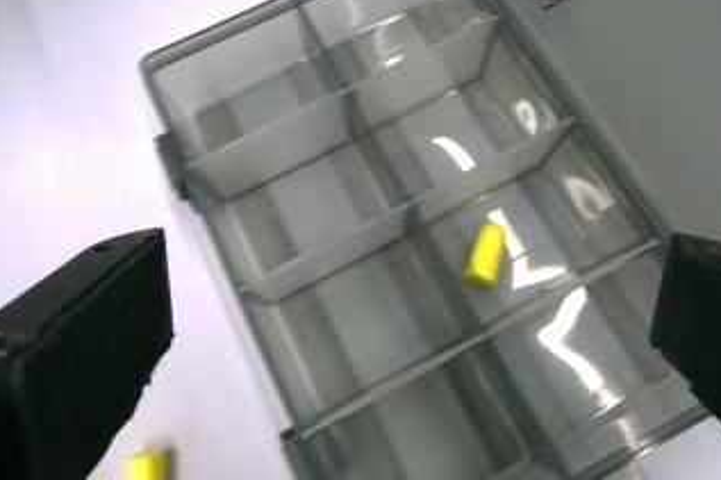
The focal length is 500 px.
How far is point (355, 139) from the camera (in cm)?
21.5
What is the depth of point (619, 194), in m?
0.17
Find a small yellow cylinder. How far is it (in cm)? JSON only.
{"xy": [483, 265], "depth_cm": 18.5}
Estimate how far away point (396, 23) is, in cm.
23.1
